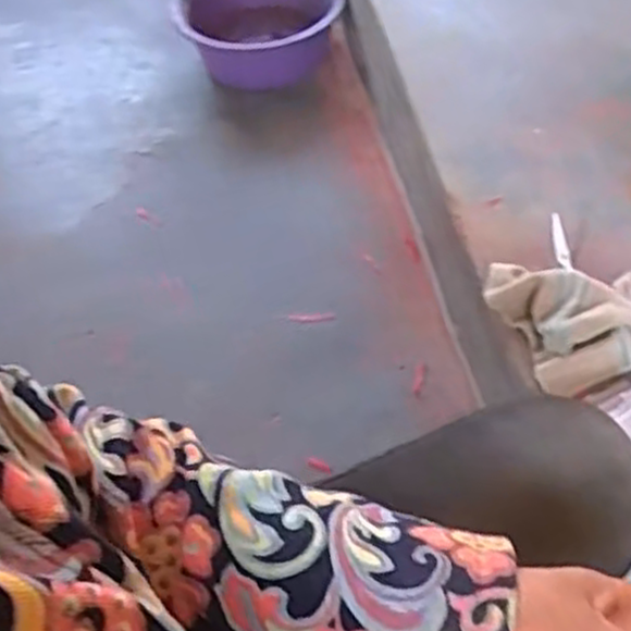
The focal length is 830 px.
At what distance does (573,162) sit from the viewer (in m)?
1.03

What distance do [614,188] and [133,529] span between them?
801mm

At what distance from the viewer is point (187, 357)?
3.768 ft

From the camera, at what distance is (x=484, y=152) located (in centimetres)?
107.8

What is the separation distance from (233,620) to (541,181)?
31.75 inches

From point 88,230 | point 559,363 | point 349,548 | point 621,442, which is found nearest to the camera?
point 349,548

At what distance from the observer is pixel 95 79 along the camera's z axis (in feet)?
5.15

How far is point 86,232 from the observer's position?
4.202 feet

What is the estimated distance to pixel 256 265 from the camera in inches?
47.79

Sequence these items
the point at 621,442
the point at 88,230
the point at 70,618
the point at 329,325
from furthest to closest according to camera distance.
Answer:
the point at 88,230 → the point at 329,325 → the point at 621,442 → the point at 70,618

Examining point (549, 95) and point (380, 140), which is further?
point (380, 140)

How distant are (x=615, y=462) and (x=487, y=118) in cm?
76.0

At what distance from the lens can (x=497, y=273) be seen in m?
0.88

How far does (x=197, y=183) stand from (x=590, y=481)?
1008mm

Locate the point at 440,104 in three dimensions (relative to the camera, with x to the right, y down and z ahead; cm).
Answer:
(16.7, -27.9, 111.4)

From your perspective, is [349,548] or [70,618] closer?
[70,618]

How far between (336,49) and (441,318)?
0.57m

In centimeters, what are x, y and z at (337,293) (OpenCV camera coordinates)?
(3.2, -3.0, 116.9)

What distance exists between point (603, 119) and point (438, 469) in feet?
2.44

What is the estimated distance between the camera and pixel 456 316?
1088mm

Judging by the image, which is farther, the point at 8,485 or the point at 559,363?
the point at 559,363

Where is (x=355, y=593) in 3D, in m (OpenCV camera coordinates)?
(0.017, 0.115, 0.338)

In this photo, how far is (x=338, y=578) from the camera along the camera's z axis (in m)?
0.34
